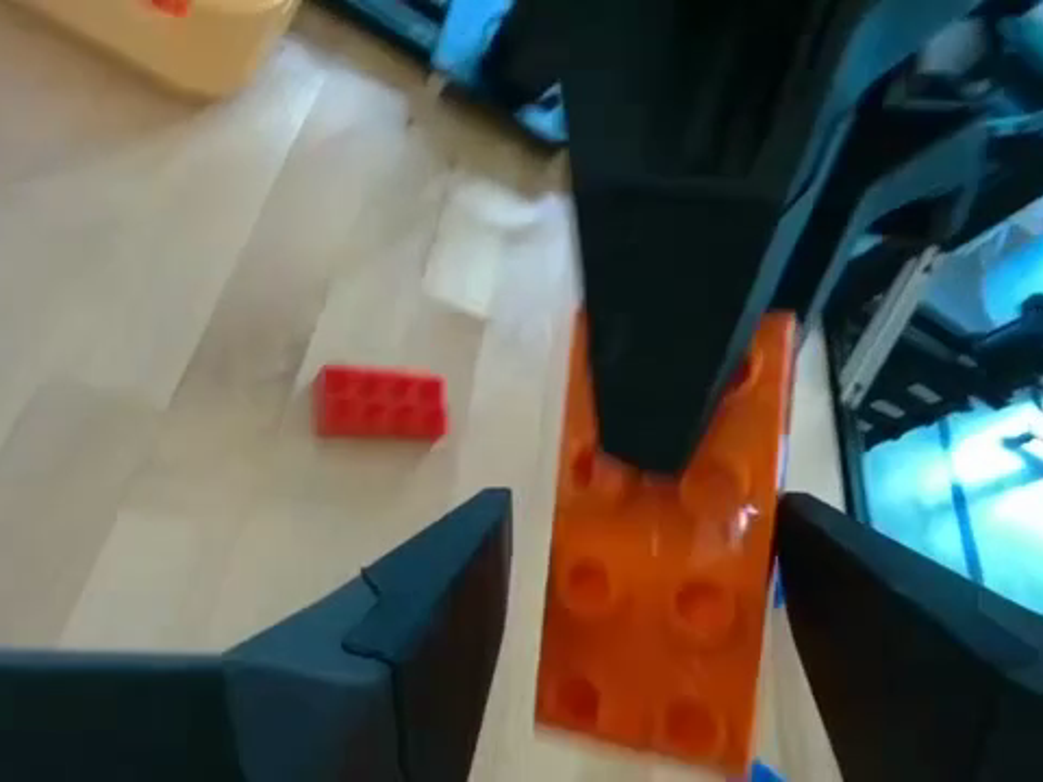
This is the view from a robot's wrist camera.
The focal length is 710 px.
Q: Under the rule 'ignore the small orange plastic studded block at x=663, y=539 unless it is the nearer of it and the red block at x=374, y=402 to the lens', is the small orange plastic studded block at x=663, y=539 ignored?
A: No
Q: Pushing the red block at x=374, y=402 in a straight line until it touches the small orange plastic studded block at x=663, y=539: which way does the red block at x=374, y=402 travel in the camera's view, left or right?
A: Right
Q: Which is nearer the left edge of the frame, the red block at x=374, y=402 or the small orange plastic studded block at x=663, y=539?
A: The red block
Q: If the arm drove the camera straight at either of the red block at x=374, y=402 or the small orange plastic studded block at x=663, y=539 at the same speed, which would leave more time to stop before impact?
A: The red block
